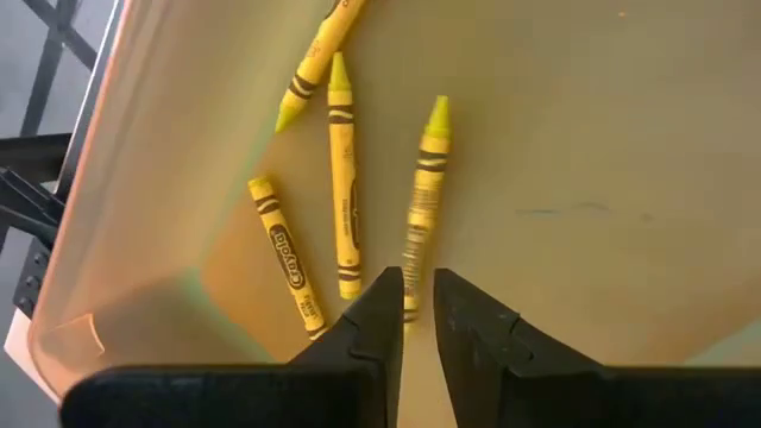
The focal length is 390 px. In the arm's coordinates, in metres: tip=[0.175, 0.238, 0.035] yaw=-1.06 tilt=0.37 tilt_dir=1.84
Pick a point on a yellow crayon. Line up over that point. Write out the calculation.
Yellow crayon: at (425, 195)
Going straight down, the gripper lands at: (447, 244)
Offset right in the image ~ -0.008 m
Offset up in the image ~ 0.019 m
Image right, in the arm's axes = (cos(yaw), sin(yaw)) = (cos(-1.06), sin(-1.06)) = (0.489, -0.872)
Image up, in the arm's axes = (-sin(yaw), cos(yaw)) = (0.872, 0.489)
Move = offset right * image right + offset up * image up = -0.008 * (0.489, -0.872) + 0.019 * (0.872, 0.489) = (0.013, 0.016) m
Goal = tip + move = (0.175, 0.238) + (0.013, 0.016) = (0.188, 0.254) m
Length of the move = sqrt(0.013**2 + 0.016**2) = 0.021 m
Already lined up (within 0.02 m)? 0.021 >= 0.02, so no
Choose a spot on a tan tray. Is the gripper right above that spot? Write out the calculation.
Tan tray: at (571, 142)
Going straight down, the gripper lands at: (447, 244)
Offset right in the image ~ 0.038 m
Offset up in the image ~ 0.039 m
Image right, in the arm's axes = (cos(yaw), sin(yaw)) = (cos(-1.06), sin(-1.06)) = (0.489, -0.872)
Image up, in the arm's axes = (-sin(yaw), cos(yaw)) = (0.872, 0.489)
Move = offset right * image right + offset up * image up = 0.038 * (0.489, -0.872) + 0.039 * (0.872, 0.489) = (0.053, -0.014) m
Goal = tip + move = (0.175, 0.238) + (0.053, -0.014) = (0.228, 0.224) m
Length of the move = sqrt(0.053**2 + (-0.014)**2) = 0.055 m
Lined up (within 0.02 m)? 0.055 >= 0.02, so no
